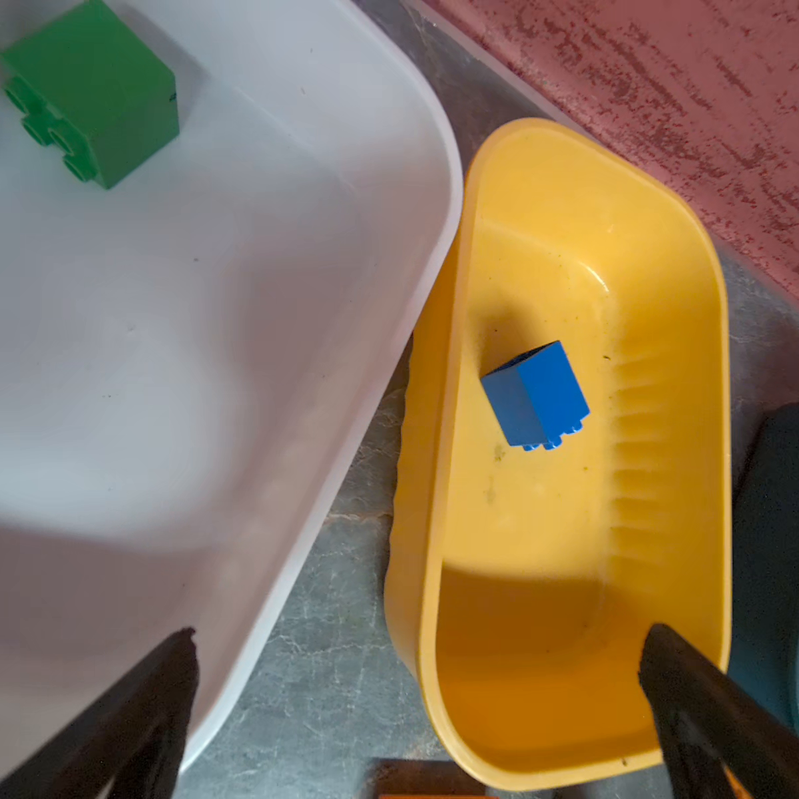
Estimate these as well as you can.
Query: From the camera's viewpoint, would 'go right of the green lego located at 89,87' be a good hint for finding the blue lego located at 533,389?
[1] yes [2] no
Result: 1
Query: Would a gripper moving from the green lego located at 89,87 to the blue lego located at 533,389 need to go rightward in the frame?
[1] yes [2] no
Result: 1
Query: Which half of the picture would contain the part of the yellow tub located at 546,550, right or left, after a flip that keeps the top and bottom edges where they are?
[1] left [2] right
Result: 1
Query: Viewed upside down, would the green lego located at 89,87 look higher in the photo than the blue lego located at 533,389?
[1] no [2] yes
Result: 1
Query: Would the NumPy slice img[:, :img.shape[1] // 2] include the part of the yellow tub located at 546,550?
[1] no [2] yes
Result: 1
